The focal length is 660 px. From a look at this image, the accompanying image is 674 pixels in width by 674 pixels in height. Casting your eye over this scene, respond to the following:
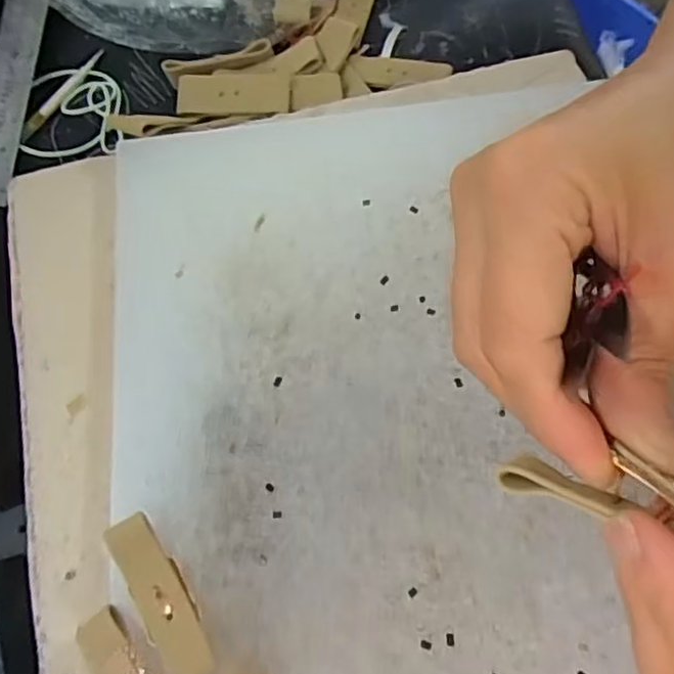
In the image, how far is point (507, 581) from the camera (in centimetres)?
23.1

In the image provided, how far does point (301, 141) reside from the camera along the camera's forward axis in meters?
0.310

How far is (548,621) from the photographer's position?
0.226 metres

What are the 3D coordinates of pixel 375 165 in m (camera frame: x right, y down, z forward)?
(0.018, -0.078, 0.301)

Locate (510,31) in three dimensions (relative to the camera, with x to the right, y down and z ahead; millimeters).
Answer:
(102, -180, 385)

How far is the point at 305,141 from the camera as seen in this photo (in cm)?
31.0

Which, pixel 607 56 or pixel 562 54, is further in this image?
pixel 607 56

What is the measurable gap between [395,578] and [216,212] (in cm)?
16.8

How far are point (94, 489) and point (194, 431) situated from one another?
52 mm

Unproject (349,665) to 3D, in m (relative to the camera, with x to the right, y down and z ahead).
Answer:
(0.004, 0.110, 0.224)

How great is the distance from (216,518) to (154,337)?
7.9 cm

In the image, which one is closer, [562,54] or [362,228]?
[362,228]

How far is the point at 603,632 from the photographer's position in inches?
8.82

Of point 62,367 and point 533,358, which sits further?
point 62,367

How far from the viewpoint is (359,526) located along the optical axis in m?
0.242

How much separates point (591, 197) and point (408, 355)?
129 millimetres

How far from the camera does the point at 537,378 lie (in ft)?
0.477

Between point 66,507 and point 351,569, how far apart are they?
0.395ft

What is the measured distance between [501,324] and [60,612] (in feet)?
0.686

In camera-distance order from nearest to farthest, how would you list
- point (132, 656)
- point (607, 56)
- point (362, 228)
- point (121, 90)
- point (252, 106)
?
1. point (132, 656)
2. point (362, 228)
3. point (252, 106)
4. point (121, 90)
5. point (607, 56)

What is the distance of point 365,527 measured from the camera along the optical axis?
24.2 cm

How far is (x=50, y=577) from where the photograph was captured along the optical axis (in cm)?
26.3

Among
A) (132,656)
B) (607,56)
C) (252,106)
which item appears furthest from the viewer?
(607,56)
